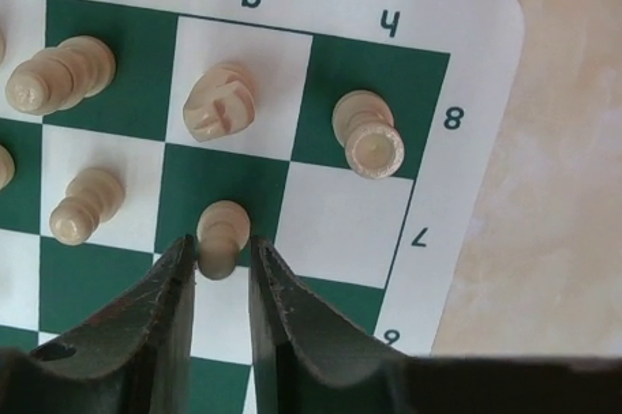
What's the forward offset of the green-white checked board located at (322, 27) from the fingertips along the tool axis?
1) 64 mm
2) 43 mm
3) 96 mm
Answer:
2
Where does the green-white checked board sit laterally compared with the fingertips?
1) 27 mm left
2) 27 mm right
Answer:
2
